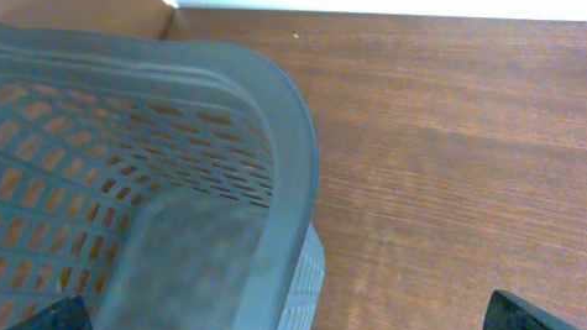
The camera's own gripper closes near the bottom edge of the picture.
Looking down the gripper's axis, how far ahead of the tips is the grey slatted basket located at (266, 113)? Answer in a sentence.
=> The grey slatted basket located at (266, 113) is 9.4 cm ahead.
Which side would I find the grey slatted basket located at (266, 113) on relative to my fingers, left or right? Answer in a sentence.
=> I'd say left.
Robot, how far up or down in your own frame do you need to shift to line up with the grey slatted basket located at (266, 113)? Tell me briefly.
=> Approximately 2.0 cm up.
